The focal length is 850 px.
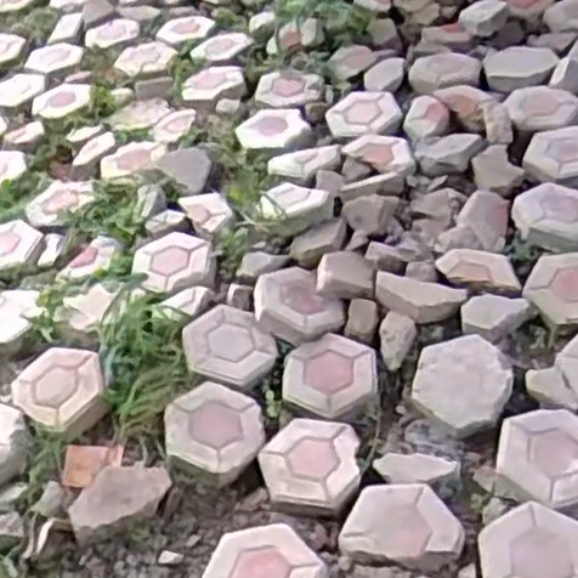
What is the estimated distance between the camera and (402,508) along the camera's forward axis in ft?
5.302

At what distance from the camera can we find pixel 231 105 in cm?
259.5

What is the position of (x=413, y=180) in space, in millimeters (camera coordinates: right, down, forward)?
(331, -291, 2289)

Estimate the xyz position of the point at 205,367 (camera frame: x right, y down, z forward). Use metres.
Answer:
(-0.182, 0.170, 1.866)

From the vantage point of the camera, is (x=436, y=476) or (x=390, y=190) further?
(x=390, y=190)

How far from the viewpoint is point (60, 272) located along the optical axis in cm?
209.8

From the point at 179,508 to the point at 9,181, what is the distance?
3.930 ft

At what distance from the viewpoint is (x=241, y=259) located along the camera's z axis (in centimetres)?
208.7

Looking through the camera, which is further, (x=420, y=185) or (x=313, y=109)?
(x=313, y=109)

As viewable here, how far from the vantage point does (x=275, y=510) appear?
1674 millimetres

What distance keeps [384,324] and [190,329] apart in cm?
43.6

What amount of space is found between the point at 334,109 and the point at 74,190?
798 millimetres

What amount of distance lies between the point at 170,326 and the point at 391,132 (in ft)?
3.072

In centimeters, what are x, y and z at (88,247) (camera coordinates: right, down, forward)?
(-51.6, -10.8, 217.3)

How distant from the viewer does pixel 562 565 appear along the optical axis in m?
1.532

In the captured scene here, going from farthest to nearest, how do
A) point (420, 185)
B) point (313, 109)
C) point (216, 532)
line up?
point (313, 109) > point (420, 185) > point (216, 532)

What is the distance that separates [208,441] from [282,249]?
567 millimetres

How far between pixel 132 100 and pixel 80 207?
545mm

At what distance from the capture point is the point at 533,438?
168.3 centimetres

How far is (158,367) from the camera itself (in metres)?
1.848

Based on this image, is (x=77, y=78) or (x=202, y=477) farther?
(x=77, y=78)

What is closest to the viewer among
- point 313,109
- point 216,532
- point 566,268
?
point 216,532

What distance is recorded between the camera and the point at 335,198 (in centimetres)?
217.3
